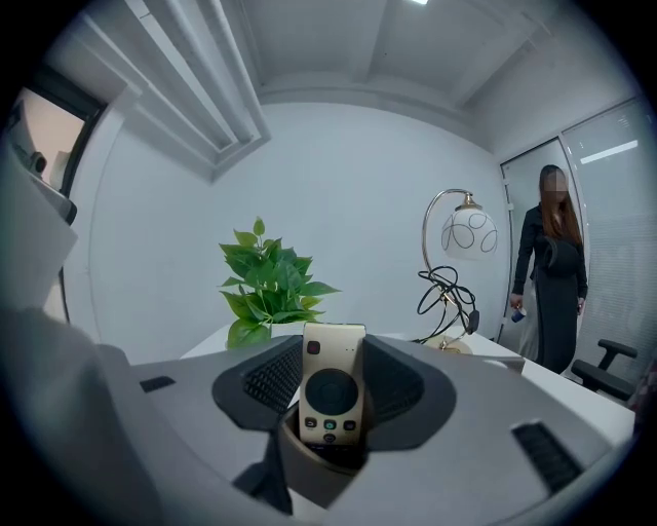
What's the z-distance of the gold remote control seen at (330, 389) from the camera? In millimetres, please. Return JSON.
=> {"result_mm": 91}
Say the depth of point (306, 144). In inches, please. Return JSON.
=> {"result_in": 45.5}
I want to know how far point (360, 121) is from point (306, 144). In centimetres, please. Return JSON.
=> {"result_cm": 59.2}
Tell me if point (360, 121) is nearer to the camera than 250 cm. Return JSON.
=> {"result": true}
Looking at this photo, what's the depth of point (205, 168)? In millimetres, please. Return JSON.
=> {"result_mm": 1025}
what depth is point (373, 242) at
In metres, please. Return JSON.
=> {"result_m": 1.188}
